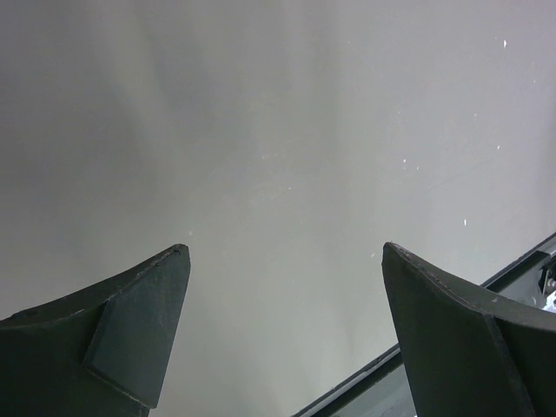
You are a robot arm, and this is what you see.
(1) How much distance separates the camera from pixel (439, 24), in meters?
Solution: approximately 0.274m
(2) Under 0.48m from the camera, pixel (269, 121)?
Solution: yes
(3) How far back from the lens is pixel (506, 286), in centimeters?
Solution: approximately 50.1cm
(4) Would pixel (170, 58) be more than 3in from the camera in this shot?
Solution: yes
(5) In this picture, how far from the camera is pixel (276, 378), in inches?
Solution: approximately 12.4in
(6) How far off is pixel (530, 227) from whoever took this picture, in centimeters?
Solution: approximately 48.1cm
